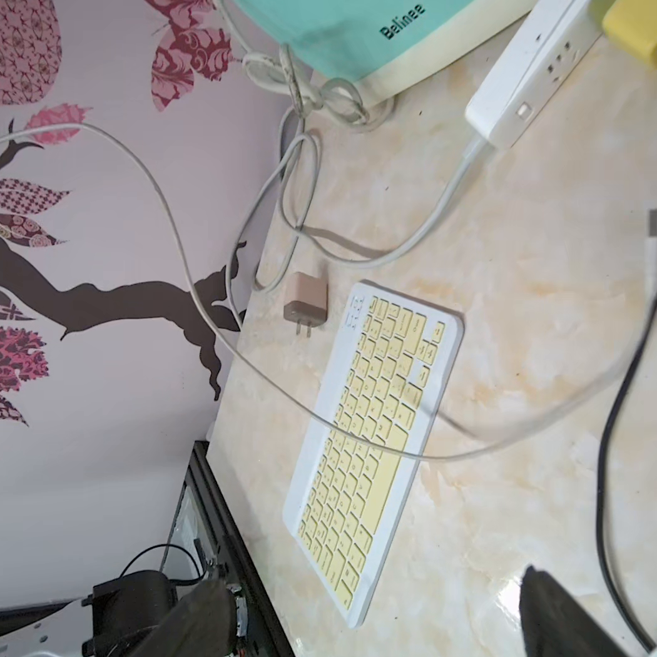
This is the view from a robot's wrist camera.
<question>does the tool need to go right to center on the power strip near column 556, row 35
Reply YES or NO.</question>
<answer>YES</answer>
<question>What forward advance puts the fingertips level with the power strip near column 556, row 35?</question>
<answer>About 0.226 m</answer>
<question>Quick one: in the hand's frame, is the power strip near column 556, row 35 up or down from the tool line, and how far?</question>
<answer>Up by 0.135 m</answer>
